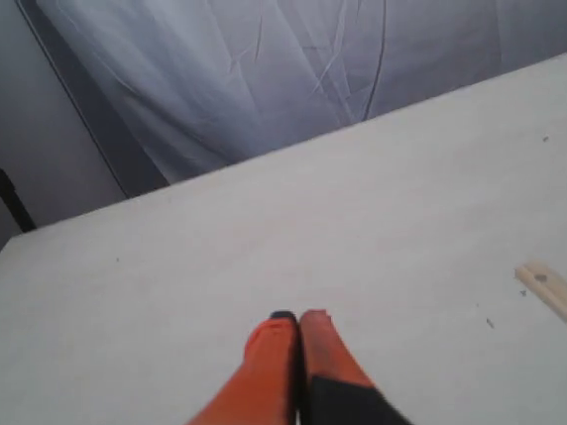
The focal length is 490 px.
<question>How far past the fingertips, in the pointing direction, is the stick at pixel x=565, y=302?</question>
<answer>18.9 centimetres</answer>
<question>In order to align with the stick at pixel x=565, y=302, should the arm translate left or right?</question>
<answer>Right</answer>
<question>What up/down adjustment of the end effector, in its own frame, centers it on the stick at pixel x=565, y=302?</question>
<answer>Down 9.9 centimetres</answer>
